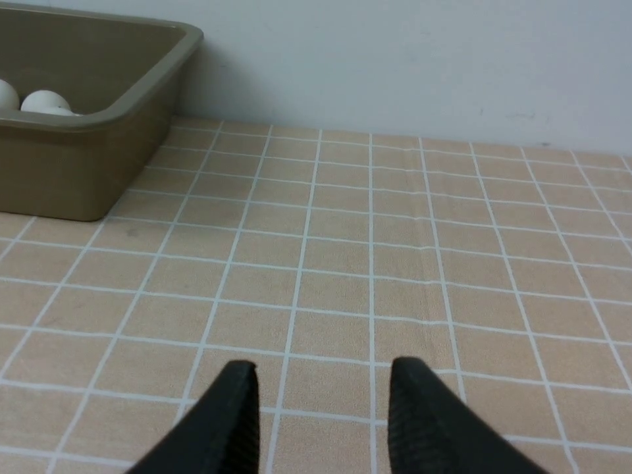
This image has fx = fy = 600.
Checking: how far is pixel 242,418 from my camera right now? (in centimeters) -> 9.4 centimeters
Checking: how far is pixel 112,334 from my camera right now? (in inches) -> 13.3 inches
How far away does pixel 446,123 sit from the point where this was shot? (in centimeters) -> 58.8 centimeters
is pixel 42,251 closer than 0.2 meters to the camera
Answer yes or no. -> no
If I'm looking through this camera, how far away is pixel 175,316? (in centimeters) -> 35.5 centimeters
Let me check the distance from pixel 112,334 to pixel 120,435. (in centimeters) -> 7.1 centimeters
